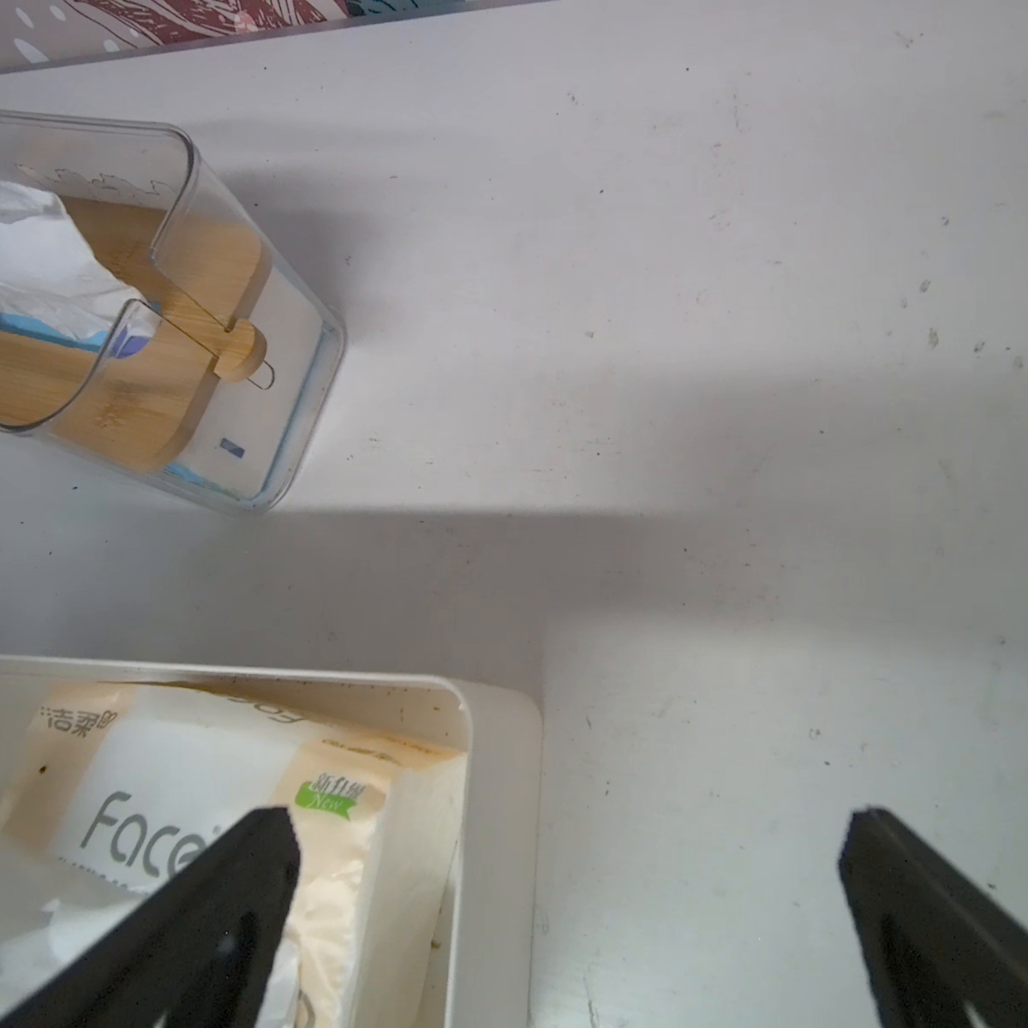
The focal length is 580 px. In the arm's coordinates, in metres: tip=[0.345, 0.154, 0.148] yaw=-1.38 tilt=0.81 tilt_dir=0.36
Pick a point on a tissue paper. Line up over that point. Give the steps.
Tissue paper: at (9, 237)
Spot straight below the gripper: (626, 769)
Offset right in the picture ≈ -0.206 m
Offset up in the picture ≈ 0.165 m
Picture right, in the arm's axes = (cos(yaw), sin(yaw)) = (cos(-1.38), sin(-1.38)) = (0.190, -0.982)
Picture up, in the arm's axes = (-sin(yaw), cos(yaw)) = (0.982, 0.190)
Move = offset right × picture right + offset up × picture up = -0.206 × (0.190, -0.982) + 0.165 × (0.982, 0.190) = (0.123, 0.234) m
Goal = tip + move = (0.345, 0.154) + (0.123, 0.234) = (0.468, 0.388) m
Length of the move = √(0.123² + 0.234²) = 0.264 m
Lined up before moving (within 0.02 m)? 0.264 ≥ 0.02, so no
